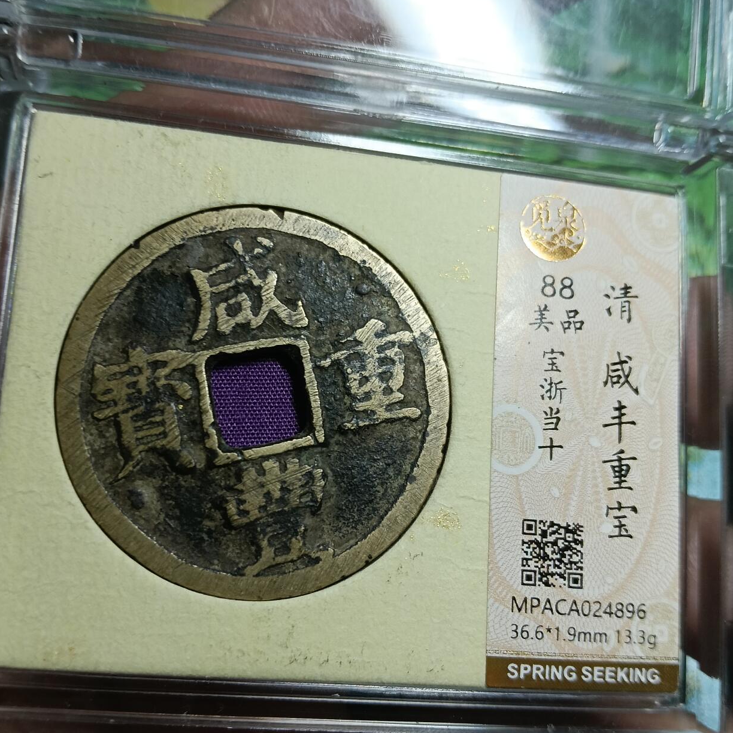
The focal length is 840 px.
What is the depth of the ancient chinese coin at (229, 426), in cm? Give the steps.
Edge pixels: (55, 402), (450, 402)
Physical size ≈ 3.7 cm
Apparent size = 450 - 55 = 395 px
Distance from the camera = focal length * physical size / apparent size = 840 * 3.7 / 395 = 7.9 cm
